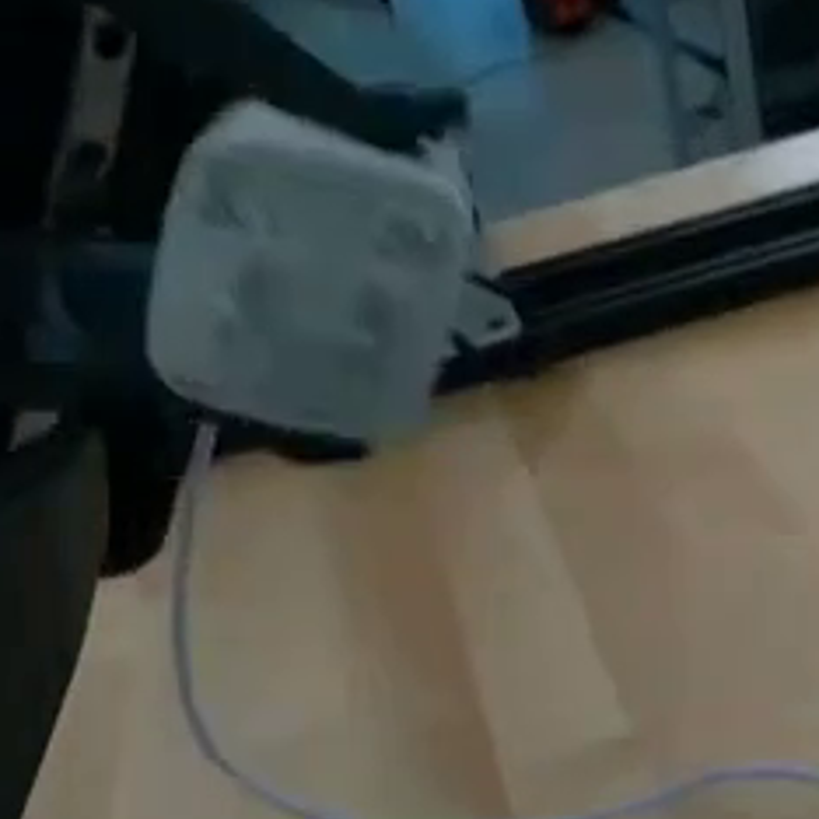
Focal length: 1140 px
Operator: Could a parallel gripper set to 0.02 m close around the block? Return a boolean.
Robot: False
